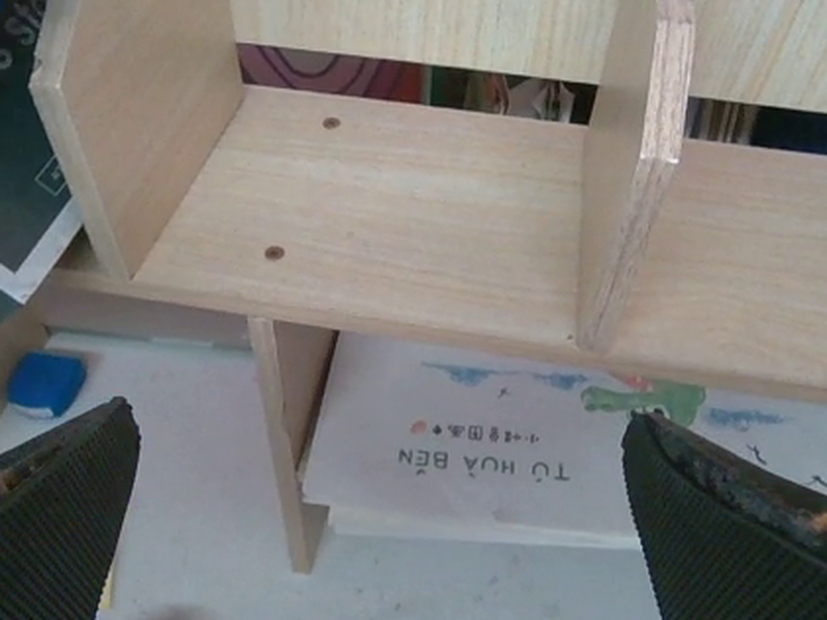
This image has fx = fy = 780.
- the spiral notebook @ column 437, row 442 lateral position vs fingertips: right 2.5 centimeters
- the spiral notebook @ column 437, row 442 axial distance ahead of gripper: 12.7 centimeters
